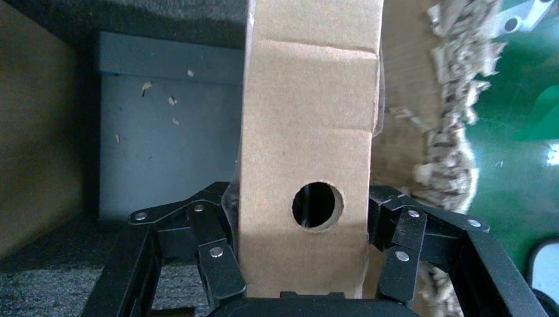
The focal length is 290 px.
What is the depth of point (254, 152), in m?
0.106
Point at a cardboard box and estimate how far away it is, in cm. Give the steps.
Position in the image: (309, 102)
Opposite edges: (241, 144), (370, 151)
Size in pixels = sqrt((370 - 241)^2 + (151 - 144)^2) = 129 px
Physical size: about 5.0 cm
Depth = focal length * physical size / size in pixels = 290 * 5.0 / 129 = 11.2 cm
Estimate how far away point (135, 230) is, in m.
0.097
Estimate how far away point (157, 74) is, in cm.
31.8
